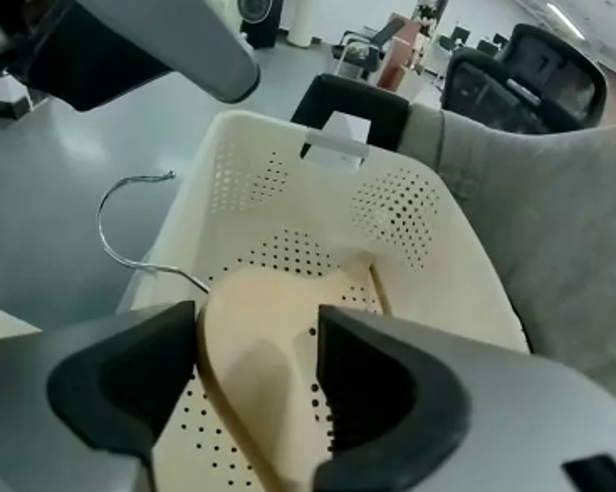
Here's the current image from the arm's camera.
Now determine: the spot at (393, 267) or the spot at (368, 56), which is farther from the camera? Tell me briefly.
The spot at (368, 56), by depth.
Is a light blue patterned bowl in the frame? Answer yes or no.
No
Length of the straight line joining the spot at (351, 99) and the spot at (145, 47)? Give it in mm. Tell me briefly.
approx 229 millimeters
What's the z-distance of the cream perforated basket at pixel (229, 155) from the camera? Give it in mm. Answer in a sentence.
It's 229 millimeters away.
